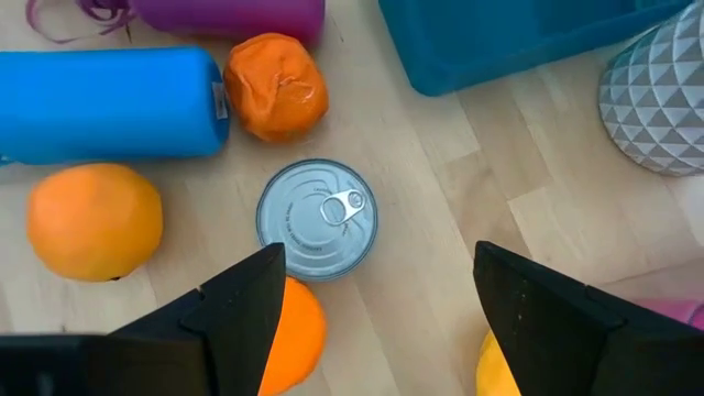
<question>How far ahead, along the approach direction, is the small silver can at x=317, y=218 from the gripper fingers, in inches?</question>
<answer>5.3 in forward.</answer>
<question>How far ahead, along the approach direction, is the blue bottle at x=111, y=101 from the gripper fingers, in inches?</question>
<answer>5.0 in forward.</answer>
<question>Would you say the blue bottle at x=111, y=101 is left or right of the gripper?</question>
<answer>Looks like left.</answer>
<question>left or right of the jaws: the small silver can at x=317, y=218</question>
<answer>Left!</answer>
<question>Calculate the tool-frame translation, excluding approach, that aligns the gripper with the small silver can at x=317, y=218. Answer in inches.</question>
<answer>Move 1.3 in left and 1.9 in down.</answer>
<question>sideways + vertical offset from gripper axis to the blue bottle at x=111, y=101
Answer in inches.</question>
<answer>You'd move 6.2 in left and 1.3 in up.</answer>
